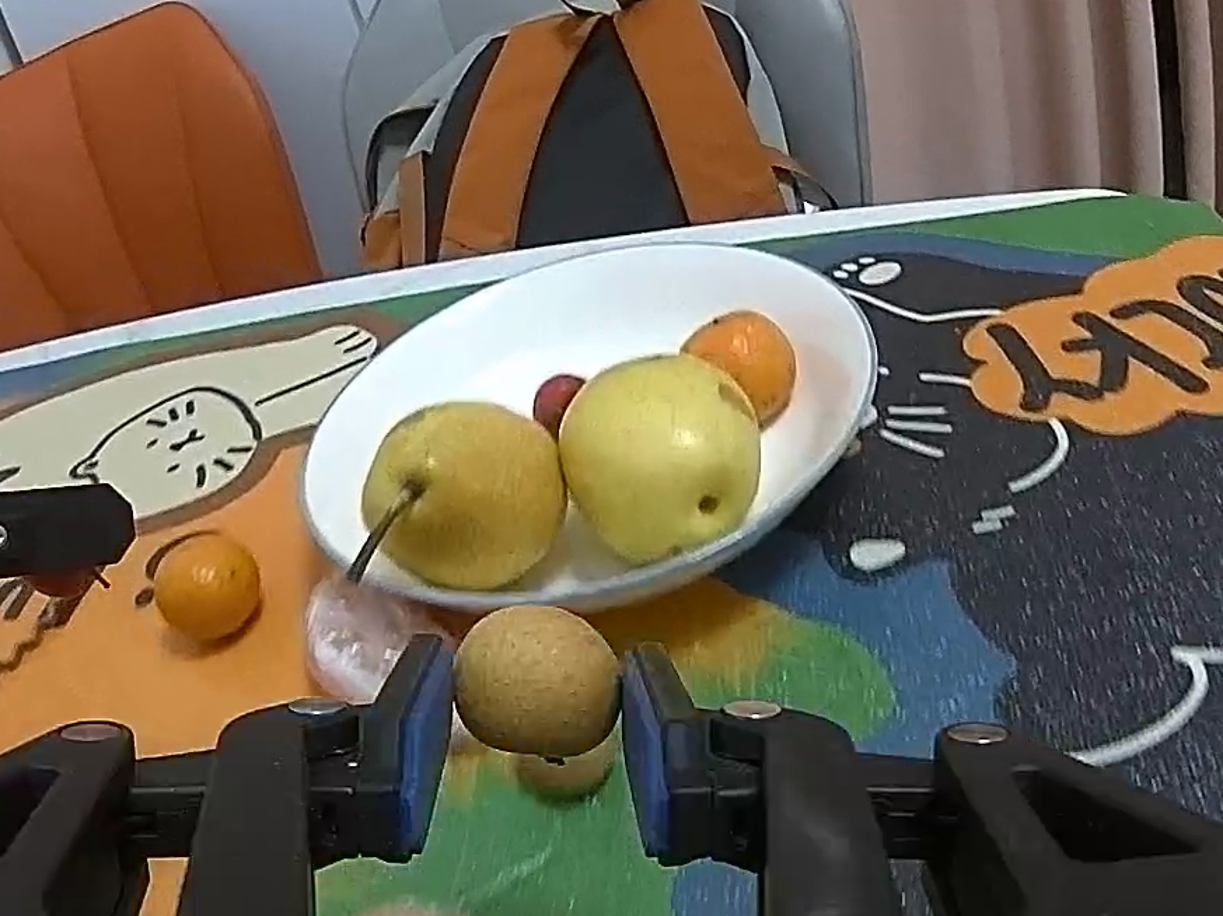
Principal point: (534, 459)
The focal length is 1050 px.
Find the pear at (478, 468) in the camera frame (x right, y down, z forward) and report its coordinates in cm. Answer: -1.9, 1.7, 30.0
